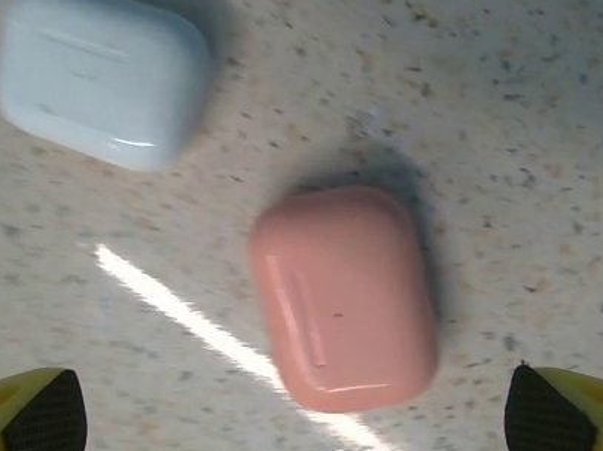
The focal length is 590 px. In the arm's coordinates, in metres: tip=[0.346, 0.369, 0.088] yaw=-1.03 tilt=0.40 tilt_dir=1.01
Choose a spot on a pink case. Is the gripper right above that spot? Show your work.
Pink case: pixel (344, 296)
Going straight down, the gripper lands at: (335, 294)
Gap right in the picture ≈ 0.002 m
Gap up in the picture ≈ 0.000 m
Picture right, in the arm's axes = (cos(yaw), sin(yaw)) = (cos(-1.03), sin(-1.03)) = (0.515, -0.857)
Picture up, in the arm's axes = (-sin(yaw), cos(yaw)) = (0.857, 0.515)
Move = gap right × picture right + gap up × picture up = 0.002 × (0.515, -0.857) + 0.000 × (0.857, 0.515) = (0.001, -0.002) m
Goal = tip + move = (0.346, 0.369) + (0.001, -0.002) = (0.347, 0.367) m
Length of the move = √(0.001² + (-0.002)²) = 0.002 m
Lined up (within 0.02 m)? 0.002 < 0.02, so yes
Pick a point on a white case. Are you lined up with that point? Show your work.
White case: pixel (103, 75)
Going straight down, the gripper lands at: (335, 294)
Gap right in the picture ≈ -0.061 m
Gap up in the picture ≈ 0.056 m
Picture right, in the arm's axes = (cos(yaw), sin(yaw)) = (cos(-1.03), sin(-1.03)) = (0.515, -0.857)
Picture up, in the arm's axes = (-sin(yaw), cos(yaw)) = (0.857, 0.515)
Move = gap right × picture right + gap up × picture up = -0.061 × (0.515, -0.857) + 0.056 × (0.857, 0.515) = (0.017, 0.081) m
Goal = tip + move = (0.346, 0.369) + (0.017, 0.081) = (0.363, 0.450) m
Length of the move = √(0.017² + 0.081²) = 0.083 m
Lined up (within 0.02 m)? 0.083 ≥ 0.02, so no
